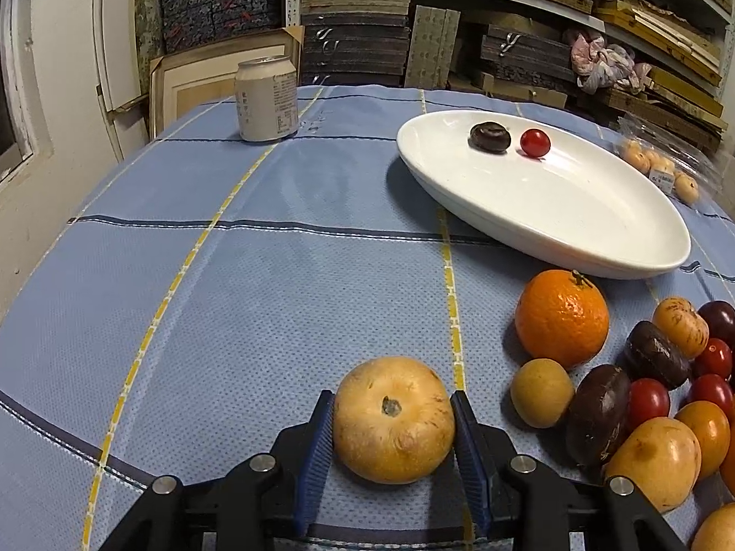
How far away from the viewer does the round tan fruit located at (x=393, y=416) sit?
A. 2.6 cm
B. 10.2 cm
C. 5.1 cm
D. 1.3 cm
B. 10.2 cm
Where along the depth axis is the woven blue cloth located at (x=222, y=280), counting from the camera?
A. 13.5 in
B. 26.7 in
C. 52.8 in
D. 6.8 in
D. 6.8 in
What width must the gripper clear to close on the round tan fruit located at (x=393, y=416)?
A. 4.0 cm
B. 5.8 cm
A. 4.0 cm
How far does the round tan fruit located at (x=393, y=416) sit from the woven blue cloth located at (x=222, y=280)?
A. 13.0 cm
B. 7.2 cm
A. 13.0 cm
